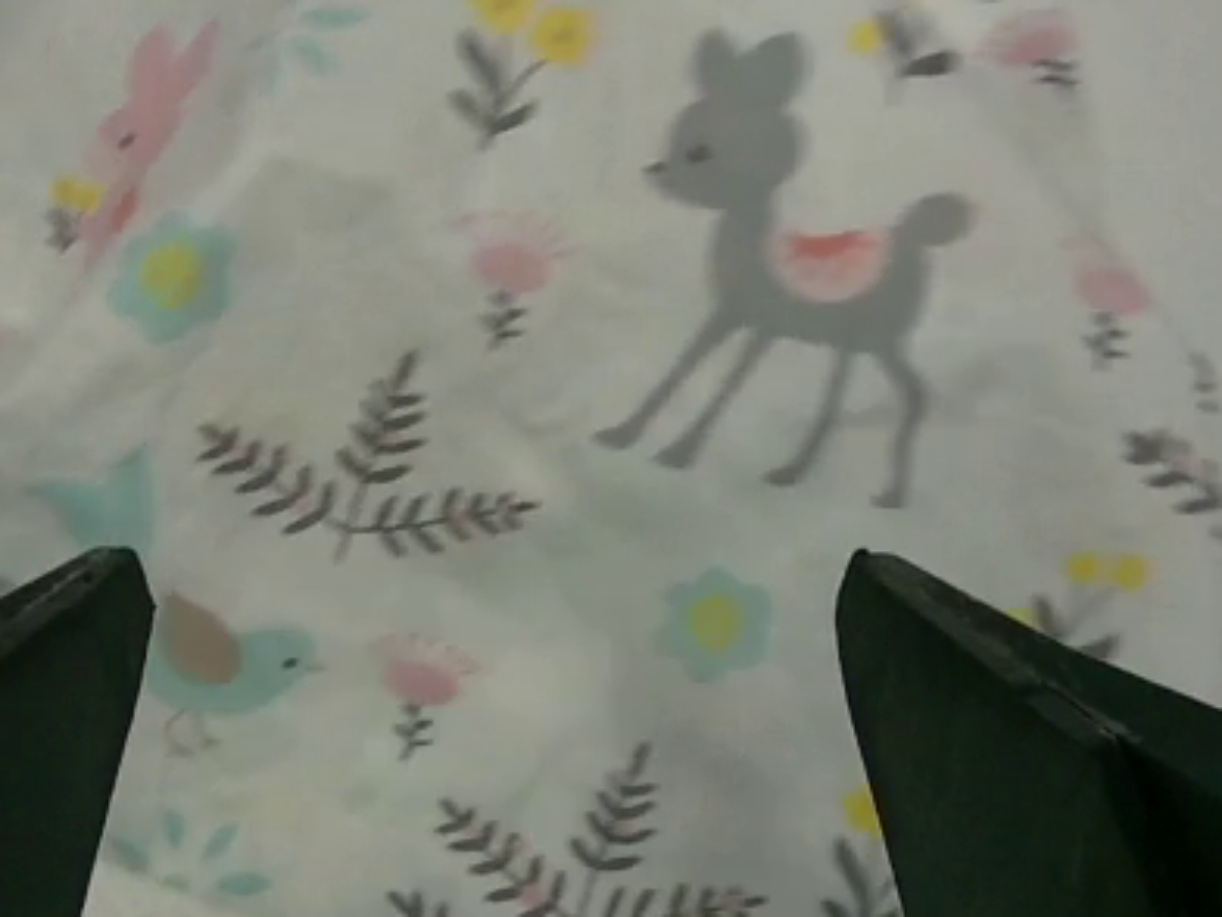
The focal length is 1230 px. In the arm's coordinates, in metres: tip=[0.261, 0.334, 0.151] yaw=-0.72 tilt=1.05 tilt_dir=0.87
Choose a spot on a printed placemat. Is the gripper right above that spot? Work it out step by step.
Printed placemat: pixel (434, 223)
Going straight down, the gripper lands at: (515, 612)
Offset right in the picture ~ -0.020 m
Offset up in the picture ~ 0.097 m
Picture right, in the arm's axes = (cos(yaw), sin(yaw)) = (cos(-0.72), sin(-0.72)) = (0.752, -0.659)
Picture up, in the arm's axes = (-sin(yaw), cos(yaw)) = (0.659, 0.752)
Move = offset right * picture right + offset up * picture up = -0.020 * (0.752, -0.659) + 0.097 * (0.659, 0.752) = (0.049, 0.086) m
Goal = tip + move = (0.261, 0.334) + (0.049, 0.086) = (0.310, 0.420) m
Length of the move = sqrt(0.049**2 + 0.086**2) = 0.099 m
Lined up (within 0.02 m)? 0.099 >= 0.02, so no
